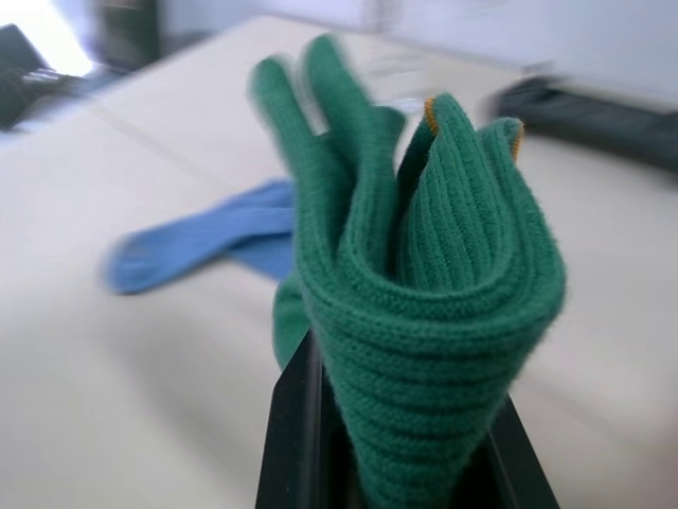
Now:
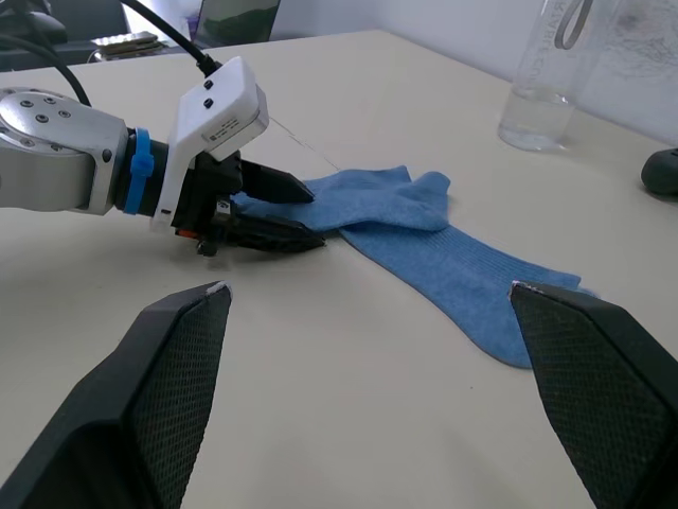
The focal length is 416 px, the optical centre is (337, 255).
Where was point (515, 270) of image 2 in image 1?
hidden
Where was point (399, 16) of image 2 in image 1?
out of view
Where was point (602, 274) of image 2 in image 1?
hidden
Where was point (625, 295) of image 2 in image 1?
hidden
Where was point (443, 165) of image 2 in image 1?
hidden
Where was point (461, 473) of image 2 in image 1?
hidden
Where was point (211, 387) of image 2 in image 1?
on the gripper
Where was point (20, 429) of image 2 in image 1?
out of view
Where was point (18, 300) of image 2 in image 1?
out of view
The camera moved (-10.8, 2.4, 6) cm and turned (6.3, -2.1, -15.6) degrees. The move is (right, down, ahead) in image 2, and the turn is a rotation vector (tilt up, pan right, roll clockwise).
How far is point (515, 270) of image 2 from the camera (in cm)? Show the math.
Same point in image 1: hidden, so can't triangulate
Depth: about 30.0 cm
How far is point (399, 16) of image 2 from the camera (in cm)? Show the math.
Same point in image 1: out of view, so can't triangulate
Depth: about 79.3 cm
